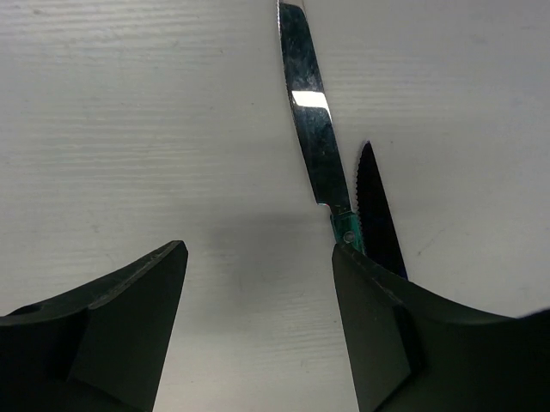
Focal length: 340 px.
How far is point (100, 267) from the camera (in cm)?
17.8
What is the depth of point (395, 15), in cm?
15.1
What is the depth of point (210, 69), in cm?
15.1
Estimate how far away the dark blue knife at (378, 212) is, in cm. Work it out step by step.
Actual span: about 1.6 cm
Endpoints: (360, 217), (389, 210)
Span in pixels = sqrt((389 - 360)^2 + (217 - 210)^2) = 30 px
Depth = focal length * actual span / span in pixels = 340 * 1.6 / 30 = 18.1 cm
